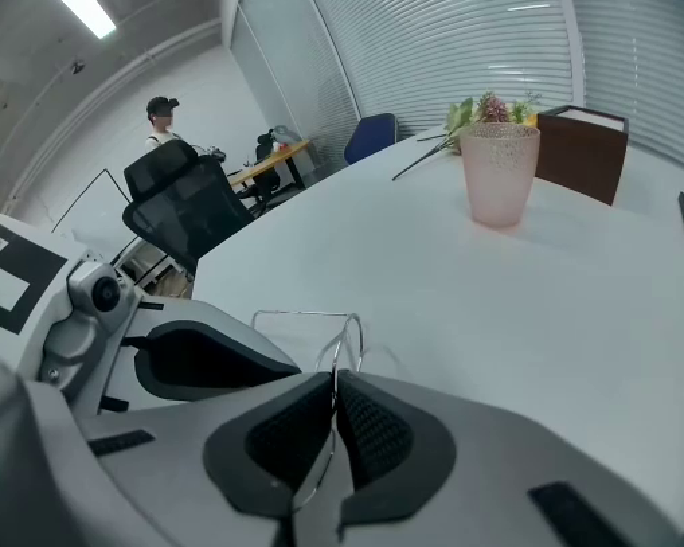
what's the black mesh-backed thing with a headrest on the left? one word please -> chair
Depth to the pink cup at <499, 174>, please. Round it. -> Roughly 6 in.
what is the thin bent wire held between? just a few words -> the black gripper fingers
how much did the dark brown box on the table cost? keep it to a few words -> can't tell from the photo
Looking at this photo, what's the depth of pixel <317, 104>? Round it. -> Roughly 48 in.
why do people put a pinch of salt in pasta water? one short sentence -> it seasons the pasta while it cooks.
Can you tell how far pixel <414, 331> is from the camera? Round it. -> Roughly 6 in.
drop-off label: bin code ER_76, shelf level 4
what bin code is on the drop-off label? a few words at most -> bin code ER_76
